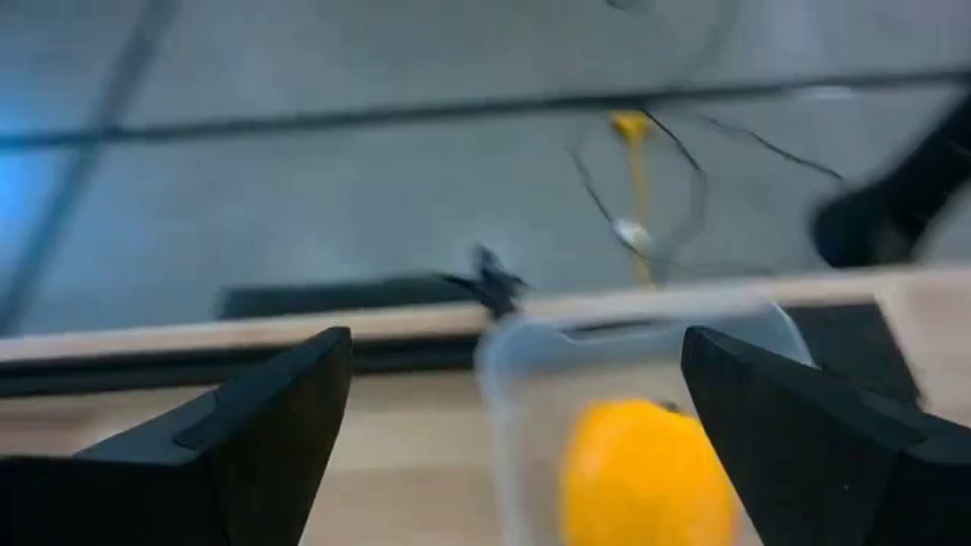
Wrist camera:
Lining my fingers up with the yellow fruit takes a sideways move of 0.058 m to the right.
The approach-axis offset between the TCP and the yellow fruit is 0.065 m.
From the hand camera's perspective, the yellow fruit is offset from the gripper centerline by 0.100 m down.
